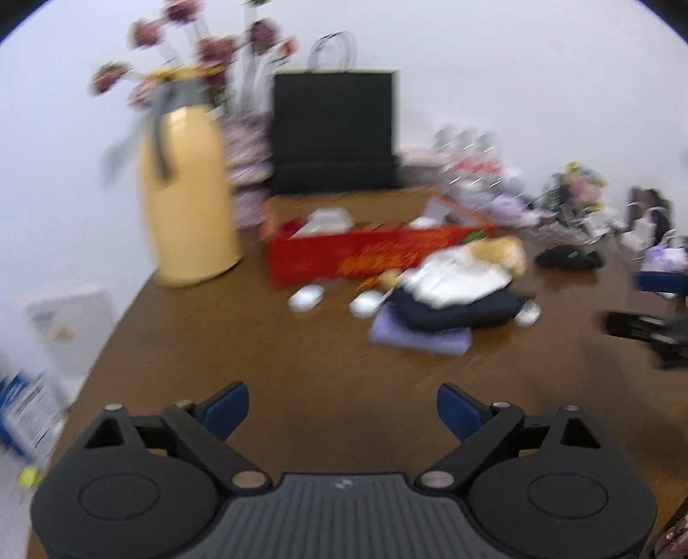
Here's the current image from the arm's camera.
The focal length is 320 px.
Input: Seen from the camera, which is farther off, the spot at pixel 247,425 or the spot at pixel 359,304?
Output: The spot at pixel 359,304.
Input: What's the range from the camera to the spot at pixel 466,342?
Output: Approximately 29.8 centimetres.
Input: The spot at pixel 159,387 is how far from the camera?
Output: Approximately 25.1 centimetres.
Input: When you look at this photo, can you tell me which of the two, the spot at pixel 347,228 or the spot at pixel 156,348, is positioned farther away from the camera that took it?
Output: The spot at pixel 347,228.
